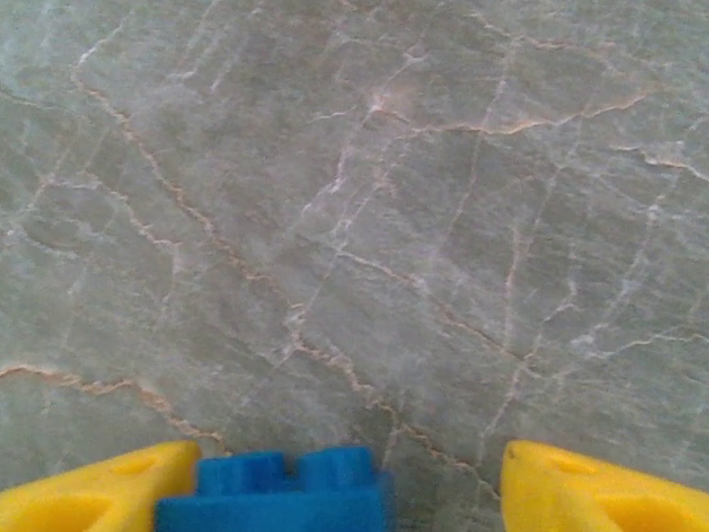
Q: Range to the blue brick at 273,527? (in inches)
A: 2.6 in.
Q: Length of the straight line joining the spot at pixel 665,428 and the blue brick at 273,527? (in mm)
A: 73 mm.
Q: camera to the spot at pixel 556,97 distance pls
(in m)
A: 0.116 m.
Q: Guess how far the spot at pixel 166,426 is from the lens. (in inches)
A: 4.1 in.
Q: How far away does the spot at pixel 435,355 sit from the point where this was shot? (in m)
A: 0.102 m.
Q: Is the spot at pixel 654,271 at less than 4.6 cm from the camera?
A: No.
